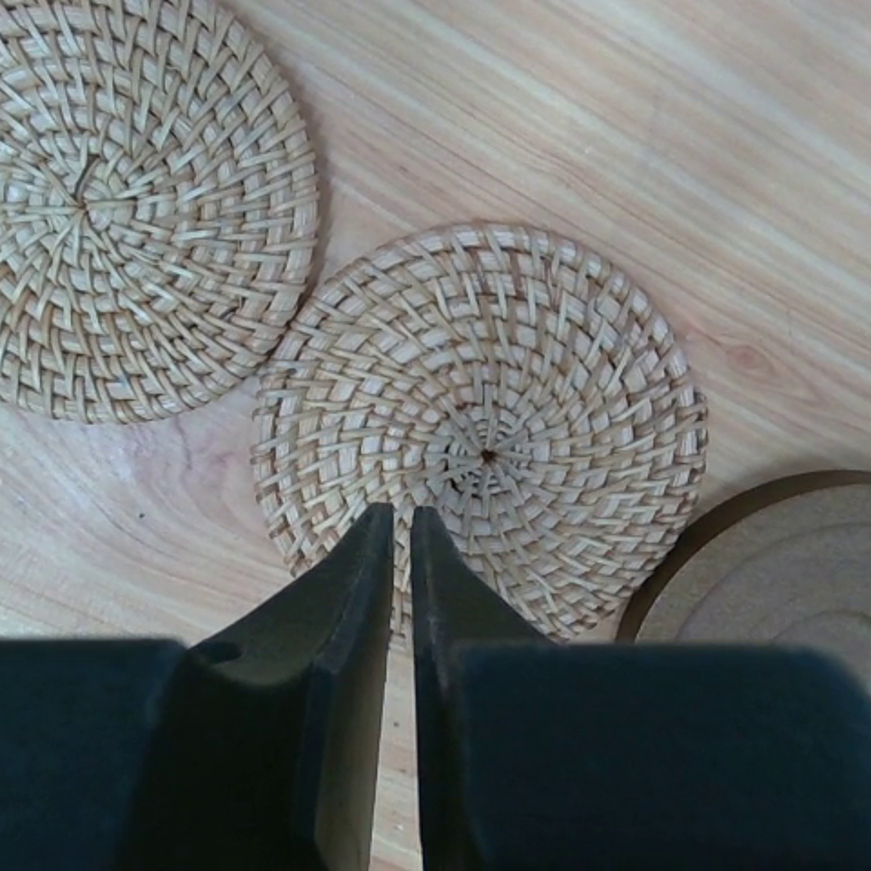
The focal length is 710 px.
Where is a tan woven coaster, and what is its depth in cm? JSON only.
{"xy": [479, 372], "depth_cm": 16.2}
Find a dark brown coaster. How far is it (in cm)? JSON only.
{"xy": [859, 567], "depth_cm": 17.3}
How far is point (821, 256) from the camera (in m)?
0.16
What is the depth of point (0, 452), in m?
0.17
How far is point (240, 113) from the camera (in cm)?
14.9
